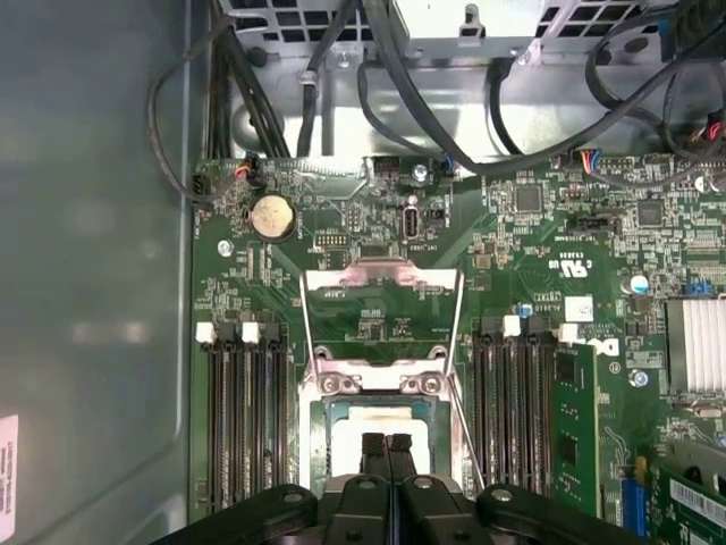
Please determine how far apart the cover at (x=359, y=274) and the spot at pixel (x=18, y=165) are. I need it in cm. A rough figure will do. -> That's roughly 14 centimeters.
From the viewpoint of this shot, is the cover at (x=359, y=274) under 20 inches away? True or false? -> true
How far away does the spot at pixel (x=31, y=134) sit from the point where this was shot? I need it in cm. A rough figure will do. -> It's 11 centimeters away.
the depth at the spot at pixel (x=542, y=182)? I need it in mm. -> Maybe 216 millimeters.
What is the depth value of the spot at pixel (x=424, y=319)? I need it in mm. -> Close to 213 millimeters.
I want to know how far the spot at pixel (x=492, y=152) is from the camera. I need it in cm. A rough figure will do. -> The camera is 23 centimeters from the spot at pixel (x=492, y=152).
